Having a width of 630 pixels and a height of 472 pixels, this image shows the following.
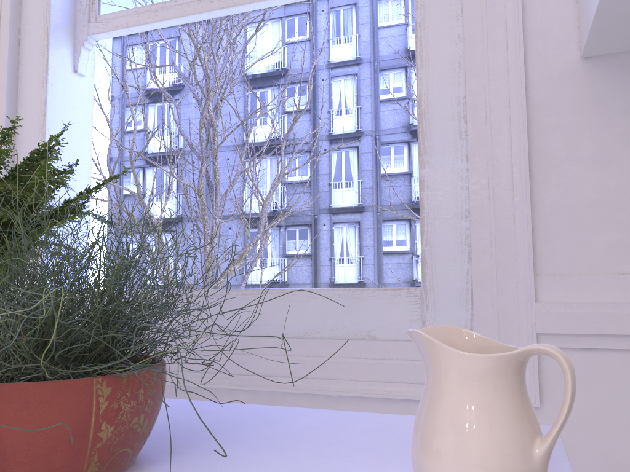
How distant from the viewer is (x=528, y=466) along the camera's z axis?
1.41 ft

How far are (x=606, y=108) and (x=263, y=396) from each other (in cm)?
89

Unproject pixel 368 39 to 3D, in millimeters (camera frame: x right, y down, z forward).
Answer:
(466, -1702, 4724)

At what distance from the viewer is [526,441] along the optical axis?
435 millimetres

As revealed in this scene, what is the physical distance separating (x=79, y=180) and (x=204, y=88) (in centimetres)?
160

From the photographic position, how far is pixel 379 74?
467 centimetres

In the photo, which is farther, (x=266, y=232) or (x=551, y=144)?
(x=266, y=232)

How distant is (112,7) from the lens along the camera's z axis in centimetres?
161

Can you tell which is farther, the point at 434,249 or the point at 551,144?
the point at 434,249

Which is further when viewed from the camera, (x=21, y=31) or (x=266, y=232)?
(x=266, y=232)

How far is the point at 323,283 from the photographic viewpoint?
15.3 feet

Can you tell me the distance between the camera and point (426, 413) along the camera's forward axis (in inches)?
18.4

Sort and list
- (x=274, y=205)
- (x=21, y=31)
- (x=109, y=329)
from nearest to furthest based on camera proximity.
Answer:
(x=109, y=329) → (x=21, y=31) → (x=274, y=205)

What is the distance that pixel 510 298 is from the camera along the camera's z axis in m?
1.03

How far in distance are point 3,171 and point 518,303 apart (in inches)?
53.6

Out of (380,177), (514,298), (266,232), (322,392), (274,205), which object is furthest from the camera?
(274,205)

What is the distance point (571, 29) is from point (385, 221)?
3.52 metres

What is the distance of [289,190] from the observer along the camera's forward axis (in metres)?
4.86

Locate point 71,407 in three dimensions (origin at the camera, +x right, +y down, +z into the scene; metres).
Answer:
(-0.22, 0.16, 0.49)

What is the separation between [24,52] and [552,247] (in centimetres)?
149

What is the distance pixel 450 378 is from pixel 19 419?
38 centimetres

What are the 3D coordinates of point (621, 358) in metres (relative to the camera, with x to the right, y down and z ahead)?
(0.54, 0.22, 0.97)

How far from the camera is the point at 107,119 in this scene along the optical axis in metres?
3.14
